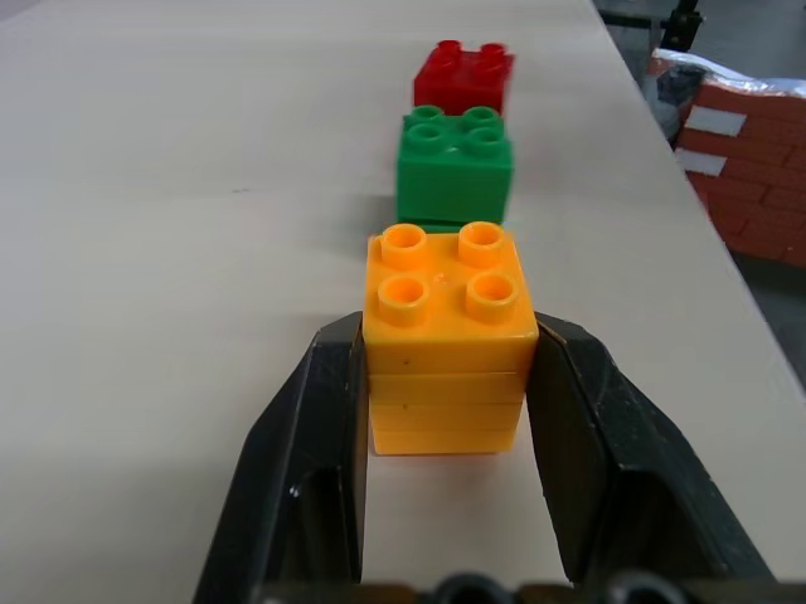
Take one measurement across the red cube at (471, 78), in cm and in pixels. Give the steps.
Actual size: about 3.1 cm
Endpoints: (416, 75), (508, 81)
Size in the image = sqrt((508 - 416)^2 + (81 - 75)^2) = 92 px
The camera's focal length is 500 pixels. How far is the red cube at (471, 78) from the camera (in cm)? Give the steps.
Distance from the camera = focal length * actual size / size in the image = 500 * 3.1 / 92 = 16.8 cm
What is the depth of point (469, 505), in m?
0.095
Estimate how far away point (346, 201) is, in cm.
17.5
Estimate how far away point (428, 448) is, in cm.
10.1
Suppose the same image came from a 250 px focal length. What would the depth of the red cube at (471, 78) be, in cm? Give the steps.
Distance from the camera = focal length * actual size / size in the image = 250 * 3.1 / 92 = 8.4 cm
